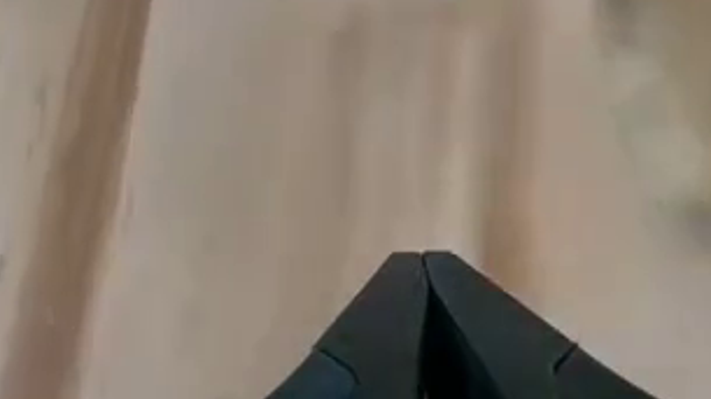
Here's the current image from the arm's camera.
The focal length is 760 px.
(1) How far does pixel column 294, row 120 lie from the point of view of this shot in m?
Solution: The camera is 0.18 m from pixel column 294, row 120.
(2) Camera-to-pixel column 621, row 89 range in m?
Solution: Roughly 0.18 m from the viewpoint.
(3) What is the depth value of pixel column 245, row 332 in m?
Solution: Somewhere near 0.17 m.
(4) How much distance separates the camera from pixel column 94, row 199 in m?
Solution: Around 0.18 m.
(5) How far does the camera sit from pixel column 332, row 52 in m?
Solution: 0.19 m.
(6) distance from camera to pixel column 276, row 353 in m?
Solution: It's 0.17 m away.
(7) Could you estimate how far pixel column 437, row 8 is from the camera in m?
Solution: The camera is 0.19 m from pixel column 437, row 8.
